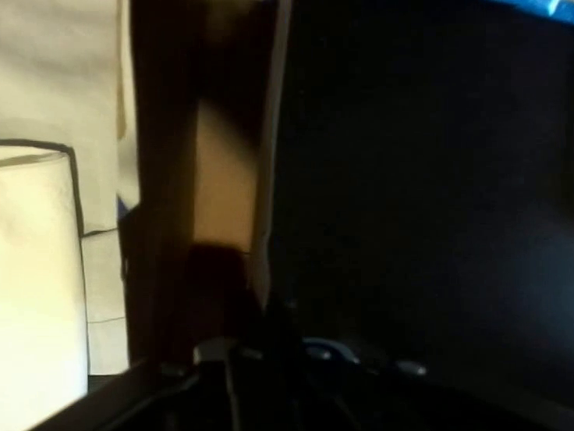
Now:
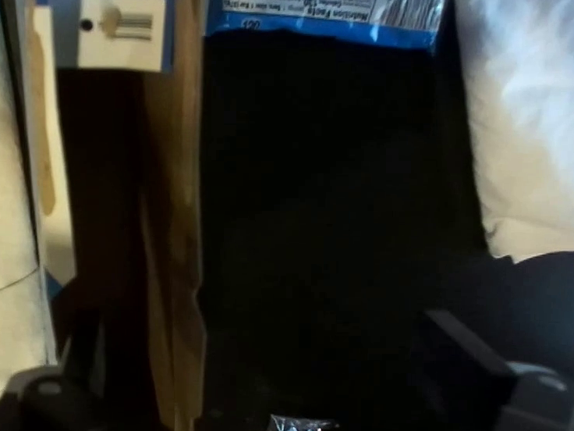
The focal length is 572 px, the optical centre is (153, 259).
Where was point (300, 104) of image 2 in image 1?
[457, 69]
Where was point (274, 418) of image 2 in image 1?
hidden
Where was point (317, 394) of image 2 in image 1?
[401, 352]
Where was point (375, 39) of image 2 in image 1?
[551, 12]
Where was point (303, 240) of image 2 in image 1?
[425, 204]
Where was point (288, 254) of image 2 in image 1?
[408, 216]
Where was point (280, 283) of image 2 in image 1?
[393, 243]
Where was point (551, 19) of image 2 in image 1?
out of view
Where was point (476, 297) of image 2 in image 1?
[572, 279]
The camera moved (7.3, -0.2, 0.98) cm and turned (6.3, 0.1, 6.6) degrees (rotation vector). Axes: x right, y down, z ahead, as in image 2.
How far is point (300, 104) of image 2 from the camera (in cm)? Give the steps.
Same point in image 1: (457, 69)
Lens distortion: small
With the camera's turn undone = (457, 69) rotated by (-6.3, -0.1, -6.6) degrees = (426, 105)
Parallax in x = 426 - 300 = 126 px
Pixels from centre = 426 - 153 = 273 px
Depth = (focal length * move right - pixels from centre * move ahead) / parallax = (572 * 7.3 - 273 * 0.98) / 126 = (4175.6 - 267.54) / 126 = 3908.06 / 126 = 31.0 cm
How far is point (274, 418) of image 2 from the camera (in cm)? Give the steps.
Same point in image 1: hidden, so can't triangulate
Depth by eye ~ 39.1 cm
